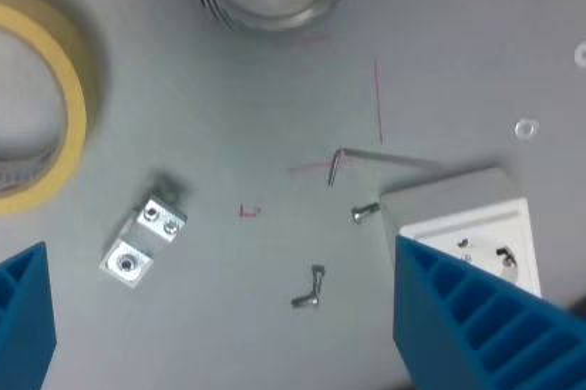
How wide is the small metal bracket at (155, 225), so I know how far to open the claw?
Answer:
around 2.2 cm
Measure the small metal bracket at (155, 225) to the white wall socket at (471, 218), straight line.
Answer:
around 15.3 cm
